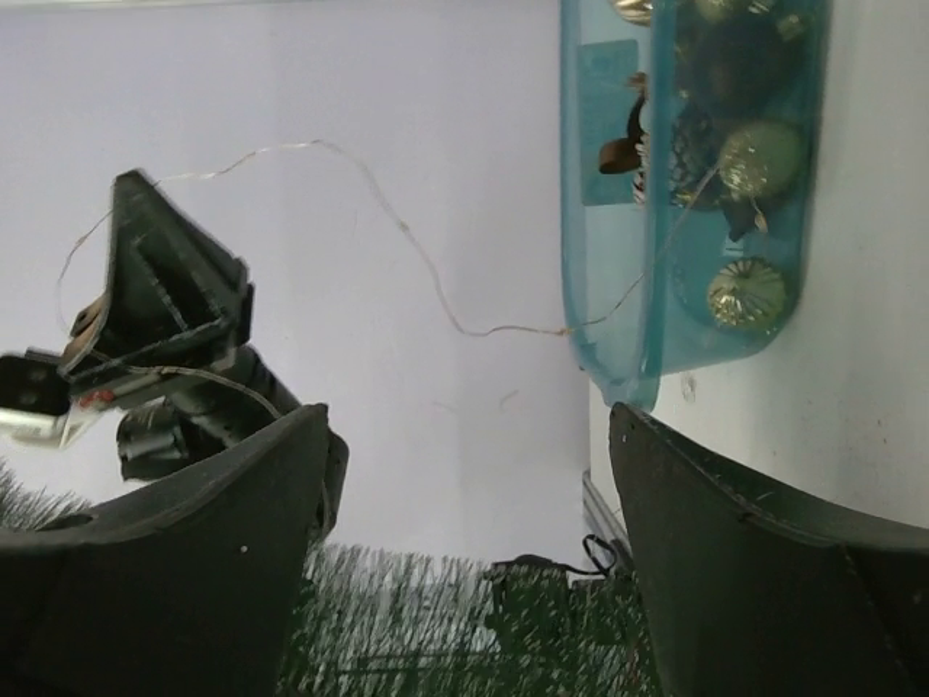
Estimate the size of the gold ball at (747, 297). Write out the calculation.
Real size ≈ 3.6 cm
Edge pixels: (747, 257), (747, 328)
Size in the image = 328 - 257 = 71 px
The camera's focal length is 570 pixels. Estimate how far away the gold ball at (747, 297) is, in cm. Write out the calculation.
Distance from the camera = focal length · real size / size in the image = 570 · 3.6 / 71 = 28.9 cm
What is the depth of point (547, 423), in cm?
87.5
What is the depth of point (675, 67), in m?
0.230
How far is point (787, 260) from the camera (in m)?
0.273
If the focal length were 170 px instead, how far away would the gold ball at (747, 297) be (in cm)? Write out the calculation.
Distance from the camera = focal length · real size / size in the image = 170 · 3.6 / 71 = 8.6 cm
